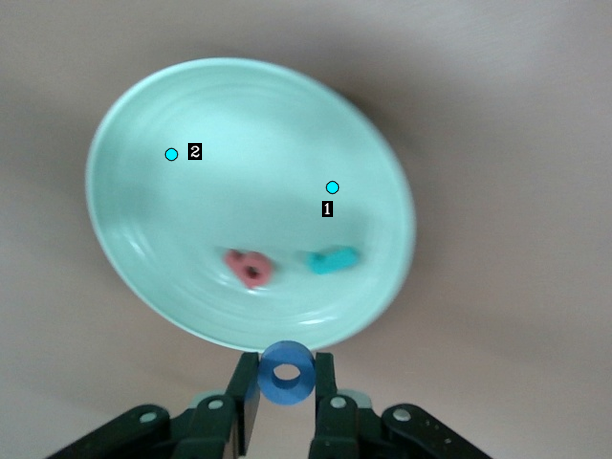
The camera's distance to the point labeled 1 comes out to 22.4 cm.
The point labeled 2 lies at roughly 22.6 cm from the camera.
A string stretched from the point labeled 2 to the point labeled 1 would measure 10.0 cm.
